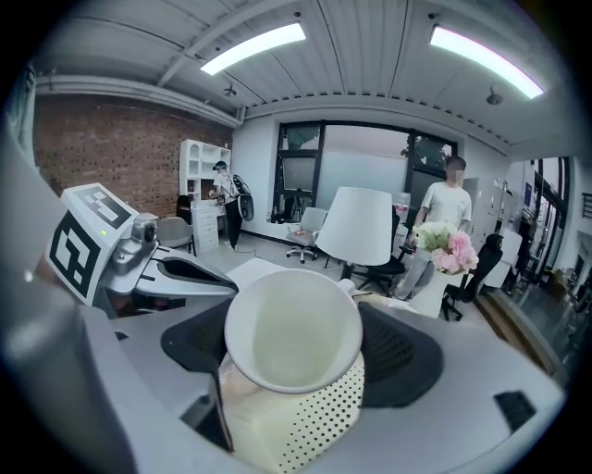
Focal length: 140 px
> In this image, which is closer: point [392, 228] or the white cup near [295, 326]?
the white cup near [295, 326]
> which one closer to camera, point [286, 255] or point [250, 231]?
point [286, 255]
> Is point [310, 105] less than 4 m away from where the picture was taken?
yep
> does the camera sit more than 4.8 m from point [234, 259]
nope
